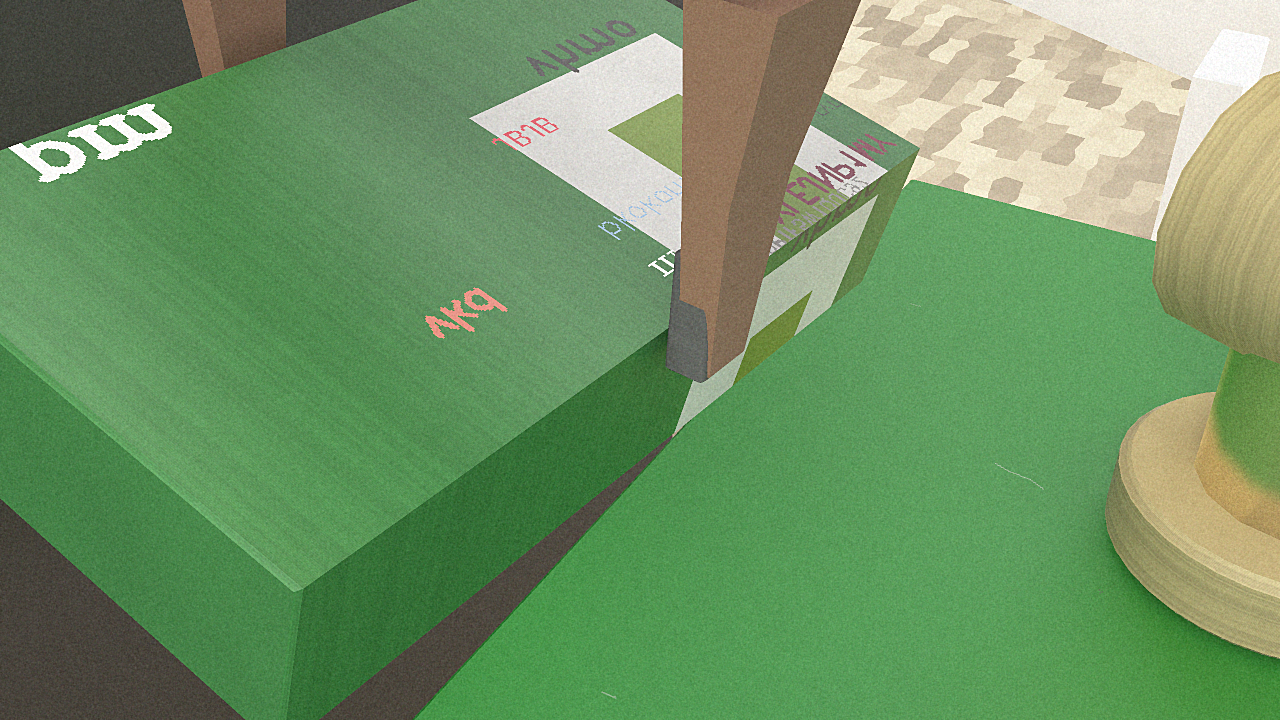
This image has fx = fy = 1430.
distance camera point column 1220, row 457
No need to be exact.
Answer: 22 inches
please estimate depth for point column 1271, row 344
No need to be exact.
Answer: 20 inches
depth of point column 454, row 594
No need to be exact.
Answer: 9 inches
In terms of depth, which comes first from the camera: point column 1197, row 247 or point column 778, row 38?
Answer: point column 778, row 38
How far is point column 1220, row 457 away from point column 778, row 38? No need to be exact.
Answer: 16 inches
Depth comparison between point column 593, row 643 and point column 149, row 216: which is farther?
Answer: point column 593, row 643
